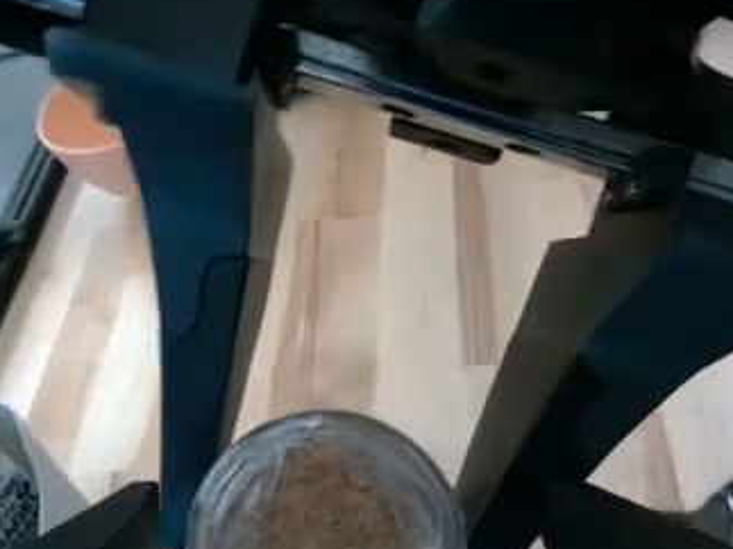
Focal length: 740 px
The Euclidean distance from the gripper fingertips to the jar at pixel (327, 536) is 0.01m.
